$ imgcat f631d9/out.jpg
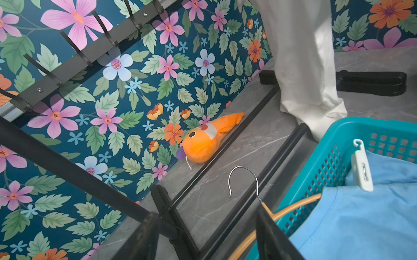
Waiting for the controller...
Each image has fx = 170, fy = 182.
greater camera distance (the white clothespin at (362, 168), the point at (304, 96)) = The point at (304, 96)
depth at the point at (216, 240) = 33.4cm
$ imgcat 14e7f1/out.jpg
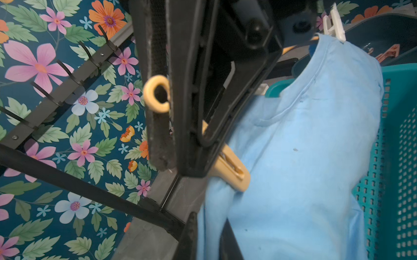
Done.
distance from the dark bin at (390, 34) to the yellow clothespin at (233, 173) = 61.3cm
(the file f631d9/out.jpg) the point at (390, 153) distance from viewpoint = 25.5cm
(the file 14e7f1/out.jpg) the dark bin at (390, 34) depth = 41.6cm
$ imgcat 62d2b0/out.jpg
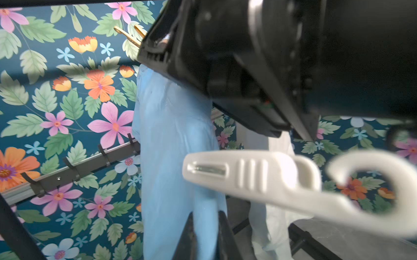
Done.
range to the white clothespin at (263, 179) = 6.2cm
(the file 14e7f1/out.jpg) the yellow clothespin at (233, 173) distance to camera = 9.2cm
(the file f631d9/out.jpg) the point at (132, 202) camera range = 29.2cm
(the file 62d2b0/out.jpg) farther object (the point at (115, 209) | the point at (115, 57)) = The point at (115, 209)
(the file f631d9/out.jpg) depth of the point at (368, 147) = 27.5cm
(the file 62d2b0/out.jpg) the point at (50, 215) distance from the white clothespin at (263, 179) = 63.5cm
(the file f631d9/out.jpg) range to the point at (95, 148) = 47.5cm
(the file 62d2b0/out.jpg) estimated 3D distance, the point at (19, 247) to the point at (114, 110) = 32.3cm
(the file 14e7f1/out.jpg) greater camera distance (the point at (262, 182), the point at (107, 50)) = The point at (107, 50)
